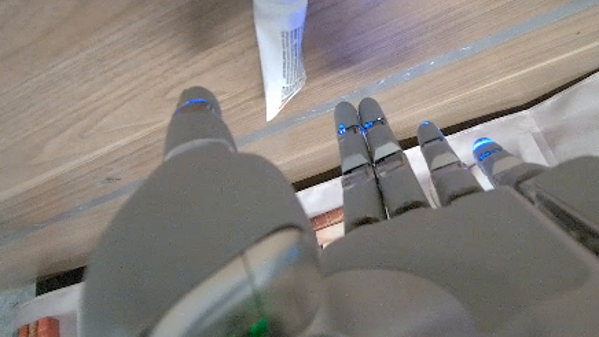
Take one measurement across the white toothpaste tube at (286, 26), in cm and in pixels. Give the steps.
Actual size ~ 2.3 cm
Edges: (256, 28), (304, 25)
Size in the image = sqrt((304 - 256)**2 + (28 - 25)**2) = 48 px
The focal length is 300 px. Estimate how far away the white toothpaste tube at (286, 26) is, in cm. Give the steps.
Distance = focal length * actual size / size in the image = 300 * 2.3 / 48 = 14.4 cm
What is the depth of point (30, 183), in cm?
25.9
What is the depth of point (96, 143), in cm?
23.0
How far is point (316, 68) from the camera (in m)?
0.217
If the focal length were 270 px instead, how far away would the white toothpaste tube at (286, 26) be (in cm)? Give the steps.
Distance = focal length * actual size / size in the image = 270 * 2.3 / 48 = 12.9 cm
